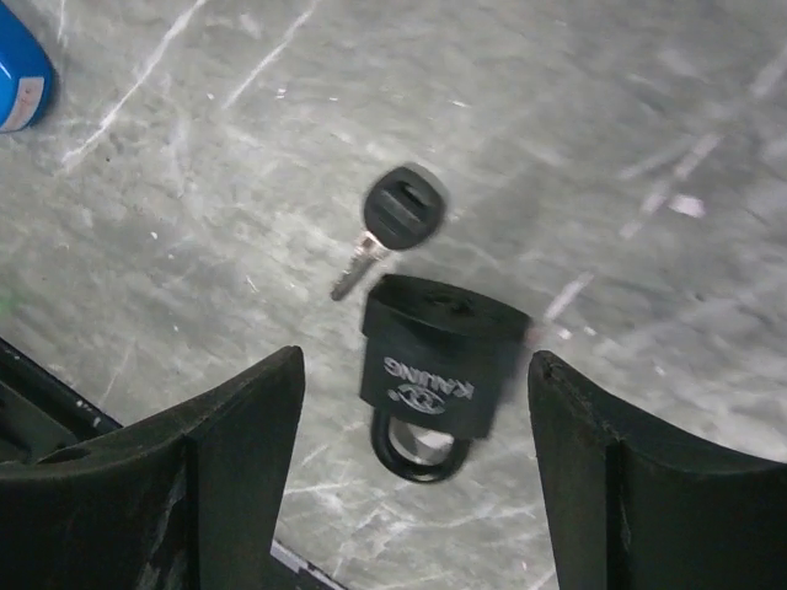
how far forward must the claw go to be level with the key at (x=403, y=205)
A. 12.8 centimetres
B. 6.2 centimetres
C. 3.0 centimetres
B.
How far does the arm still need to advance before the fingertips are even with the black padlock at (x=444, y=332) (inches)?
0.9 inches
